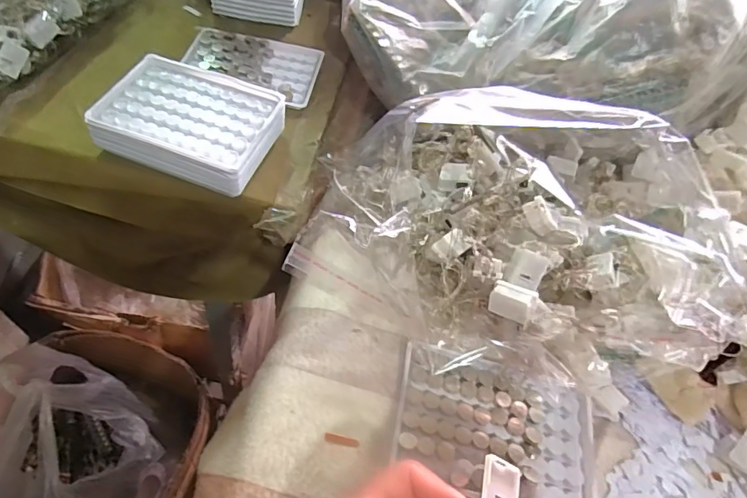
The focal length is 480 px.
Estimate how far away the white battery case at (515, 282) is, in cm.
30.7
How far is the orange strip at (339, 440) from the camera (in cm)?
31.1
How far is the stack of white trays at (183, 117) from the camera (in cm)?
39.2
